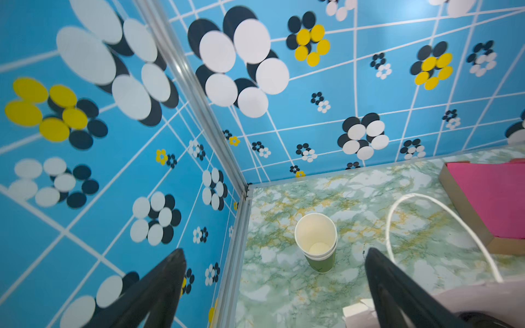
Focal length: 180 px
What lateral offset do the fingertips have to make up to be aligned with the green paper cup, in meters? Roughly is fine. Tell me briefly. Answer: Maybe 0.11 m right.
